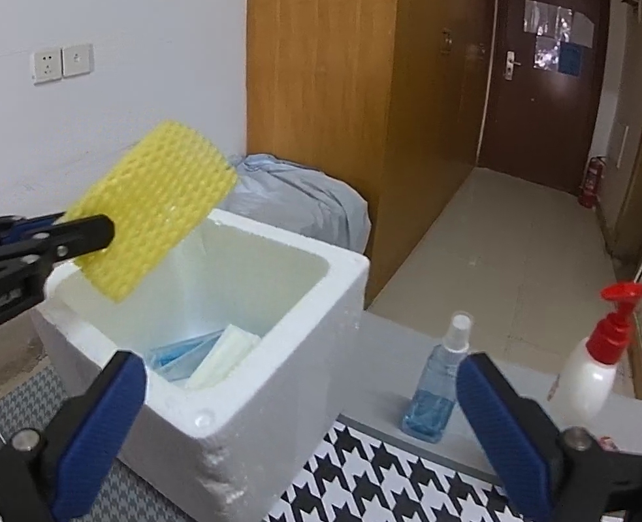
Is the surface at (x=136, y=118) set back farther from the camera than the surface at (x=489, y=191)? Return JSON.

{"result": false}

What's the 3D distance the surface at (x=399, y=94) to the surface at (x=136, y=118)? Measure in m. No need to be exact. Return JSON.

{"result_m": 0.9}

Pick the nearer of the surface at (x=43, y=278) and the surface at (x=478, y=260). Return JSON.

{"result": "surface at (x=43, y=278)"}

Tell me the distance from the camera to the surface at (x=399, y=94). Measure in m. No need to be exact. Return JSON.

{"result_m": 1.3}

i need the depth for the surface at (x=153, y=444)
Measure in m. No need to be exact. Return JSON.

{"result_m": 0.2}

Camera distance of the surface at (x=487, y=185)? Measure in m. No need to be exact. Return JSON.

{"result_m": 3.1}

